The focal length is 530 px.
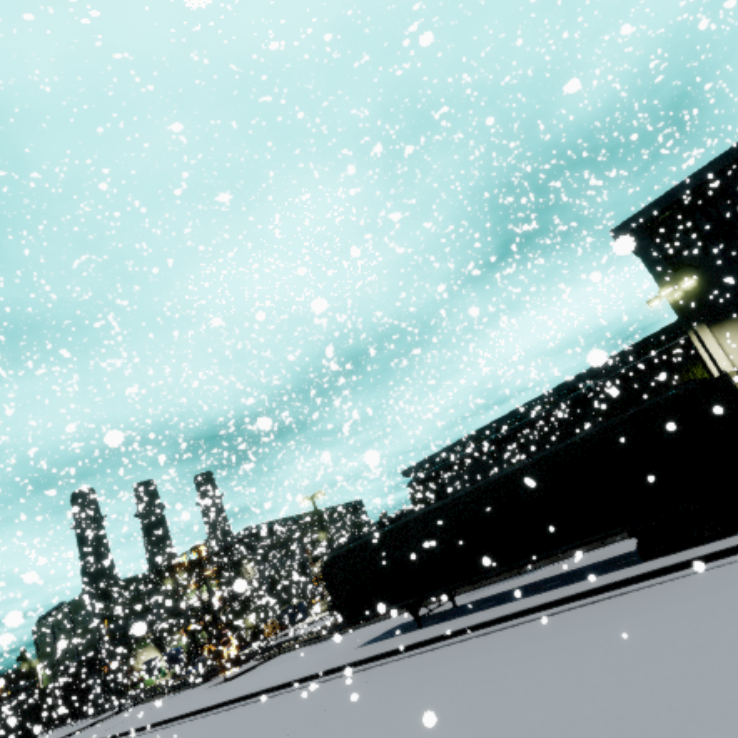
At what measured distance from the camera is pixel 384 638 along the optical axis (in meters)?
20.0

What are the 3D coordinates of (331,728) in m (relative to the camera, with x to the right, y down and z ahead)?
(-0.78, 7.79, 11.33)

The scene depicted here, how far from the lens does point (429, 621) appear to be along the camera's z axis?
764 inches

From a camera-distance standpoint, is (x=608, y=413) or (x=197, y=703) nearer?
(x=197, y=703)

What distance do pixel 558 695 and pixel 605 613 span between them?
13.9ft

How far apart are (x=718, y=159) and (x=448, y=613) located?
28.0 m

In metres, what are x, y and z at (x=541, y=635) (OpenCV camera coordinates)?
(3.92, 6.03, 11.71)

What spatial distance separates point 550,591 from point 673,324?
31.2 meters

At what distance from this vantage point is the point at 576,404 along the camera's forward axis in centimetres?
4326

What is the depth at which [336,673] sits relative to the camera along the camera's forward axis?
703 inches

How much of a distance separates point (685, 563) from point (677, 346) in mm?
31171

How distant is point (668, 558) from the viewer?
12.8 meters

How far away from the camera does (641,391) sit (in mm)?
33714

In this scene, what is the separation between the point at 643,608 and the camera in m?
10.4

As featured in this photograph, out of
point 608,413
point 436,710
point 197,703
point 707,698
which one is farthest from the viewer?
point 608,413

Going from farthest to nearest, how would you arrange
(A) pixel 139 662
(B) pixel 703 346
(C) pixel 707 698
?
(A) pixel 139 662
(B) pixel 703 346
(C) pixel 707 698

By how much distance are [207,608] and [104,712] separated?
26.5 m

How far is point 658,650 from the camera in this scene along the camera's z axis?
783 cm

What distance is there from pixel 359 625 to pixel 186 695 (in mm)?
11754

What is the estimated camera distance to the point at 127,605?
77.3 m

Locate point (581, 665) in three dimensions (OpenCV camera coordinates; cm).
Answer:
(356, 495, 860)

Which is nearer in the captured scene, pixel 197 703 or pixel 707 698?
pixel 707 698
